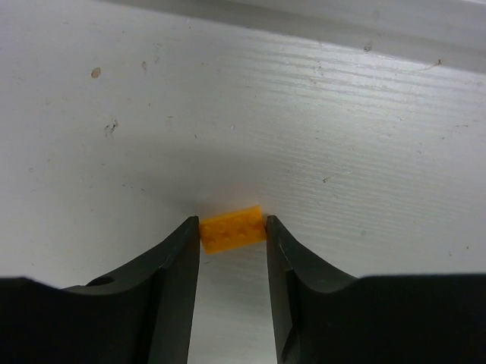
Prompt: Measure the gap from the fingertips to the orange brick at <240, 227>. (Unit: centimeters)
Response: 0.4 cm

